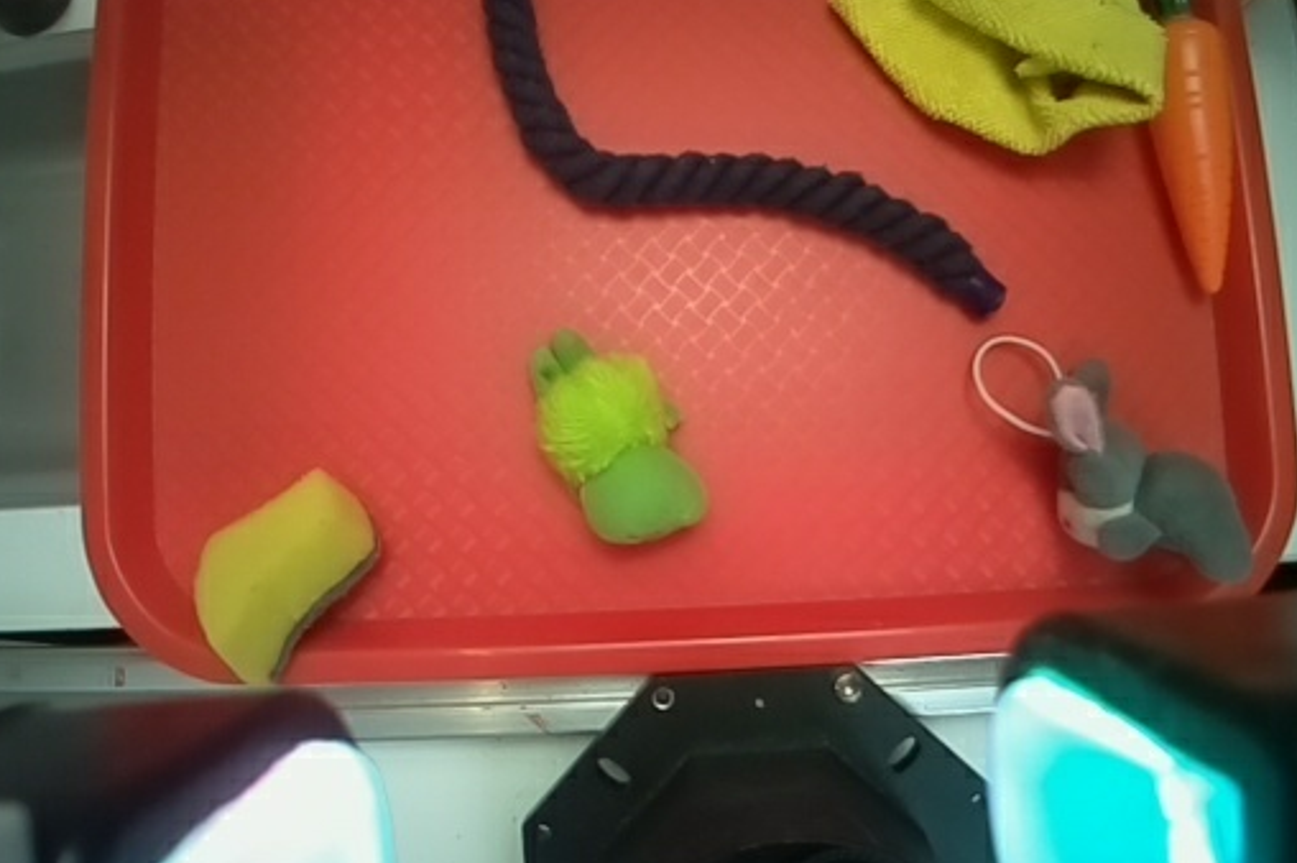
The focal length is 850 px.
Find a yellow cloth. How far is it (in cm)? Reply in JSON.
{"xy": [997, 37], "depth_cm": 28.4}
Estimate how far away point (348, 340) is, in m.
0.293
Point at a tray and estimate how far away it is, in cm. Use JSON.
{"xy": [307, 126], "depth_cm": 29.7}
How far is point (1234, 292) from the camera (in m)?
0.295
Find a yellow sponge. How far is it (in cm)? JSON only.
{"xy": [282, 568], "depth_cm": 26.1}
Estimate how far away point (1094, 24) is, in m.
0.277
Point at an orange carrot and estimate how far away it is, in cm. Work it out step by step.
Location: (1193, 126)
Endpoints: (1156, 117), (1230, 109)
Apparent size = sqrt((1230 - 1156)^2 + (117 - 109)^2) = 74 px
Physical size ≈ 2.6 cm
Depth = focal length * physical size / apparent size = 850 * 2.6 / 74 = 29.9 cm
